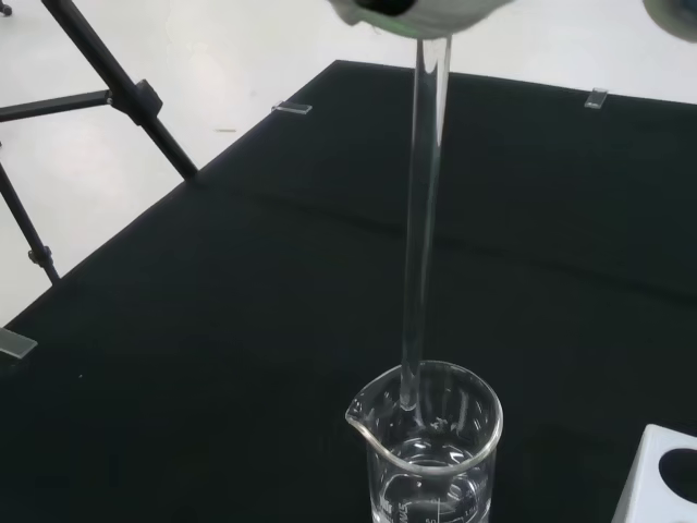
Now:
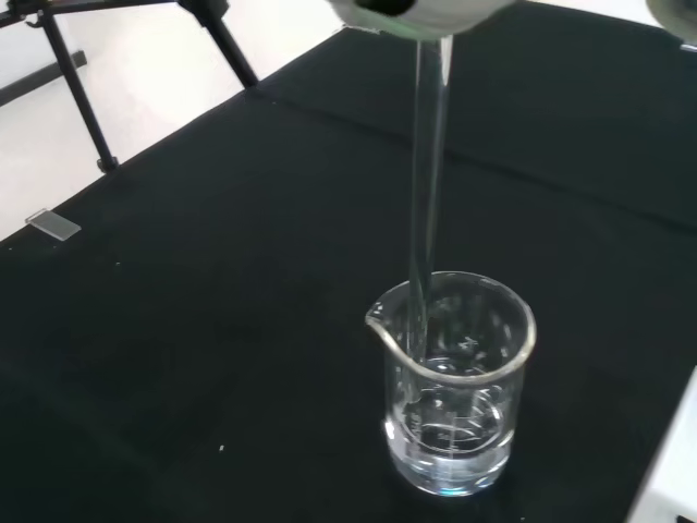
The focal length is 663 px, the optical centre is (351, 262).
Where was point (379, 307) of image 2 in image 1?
[357, 404]
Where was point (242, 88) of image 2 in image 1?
[182, 179]
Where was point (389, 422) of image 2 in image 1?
[375, 513]
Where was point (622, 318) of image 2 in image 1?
[572, 374]
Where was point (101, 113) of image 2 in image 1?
[27, 198]
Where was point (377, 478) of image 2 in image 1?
out of view
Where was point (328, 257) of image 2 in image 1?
[291, 344]
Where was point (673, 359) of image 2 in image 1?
[623, 408]
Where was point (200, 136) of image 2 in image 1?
[148, 233]
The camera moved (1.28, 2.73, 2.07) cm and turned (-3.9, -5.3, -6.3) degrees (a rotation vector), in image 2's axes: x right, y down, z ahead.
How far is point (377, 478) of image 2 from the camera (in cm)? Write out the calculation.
Match in image 1: out of view, so can't triangulate
Estimated depth ≈ 34.2 cm
